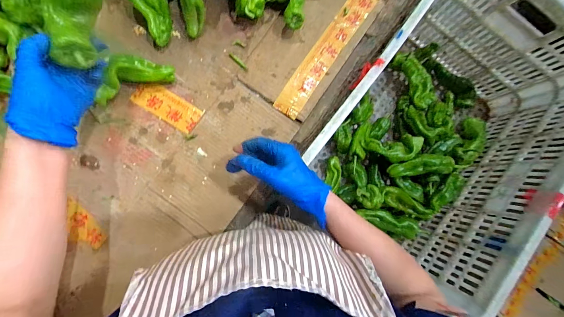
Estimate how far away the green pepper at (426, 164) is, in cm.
63.7
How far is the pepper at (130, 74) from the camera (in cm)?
44.5
